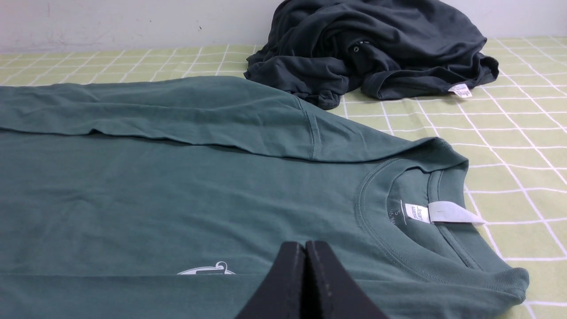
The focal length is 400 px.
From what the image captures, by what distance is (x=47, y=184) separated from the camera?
404 mm

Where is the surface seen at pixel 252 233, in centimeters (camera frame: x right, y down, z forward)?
(-3.3, 5.6, 33.6)

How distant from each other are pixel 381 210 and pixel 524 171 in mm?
158

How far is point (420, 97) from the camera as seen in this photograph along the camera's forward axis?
1.758 ft

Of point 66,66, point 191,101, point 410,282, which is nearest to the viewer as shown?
point 410,282

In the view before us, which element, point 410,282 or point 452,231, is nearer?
point 410,282

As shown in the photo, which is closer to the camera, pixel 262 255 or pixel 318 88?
pixel 262 255

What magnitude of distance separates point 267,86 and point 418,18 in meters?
0.24

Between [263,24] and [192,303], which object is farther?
[263,24]

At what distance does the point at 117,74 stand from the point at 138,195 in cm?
35.0

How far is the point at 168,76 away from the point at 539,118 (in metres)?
0.52

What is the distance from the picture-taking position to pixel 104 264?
0.32 meters

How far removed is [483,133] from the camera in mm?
454

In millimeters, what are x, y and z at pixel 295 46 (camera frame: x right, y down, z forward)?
(4, -157, 525)

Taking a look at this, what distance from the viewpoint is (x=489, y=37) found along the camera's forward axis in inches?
28.61

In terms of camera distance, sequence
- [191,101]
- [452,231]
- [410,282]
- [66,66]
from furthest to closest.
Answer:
[66,66], [191,101], [452,231], [410,282]

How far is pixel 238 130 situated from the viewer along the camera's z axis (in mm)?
460

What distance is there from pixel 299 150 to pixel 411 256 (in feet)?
0.56

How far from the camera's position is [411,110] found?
0.51m

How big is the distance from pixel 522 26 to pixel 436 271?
0.61m

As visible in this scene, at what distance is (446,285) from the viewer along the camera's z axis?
27.7 centimetres

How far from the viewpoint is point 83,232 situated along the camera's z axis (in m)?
0.35

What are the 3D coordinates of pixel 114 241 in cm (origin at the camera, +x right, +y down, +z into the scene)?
(-14.8, 6.3, 33.7)
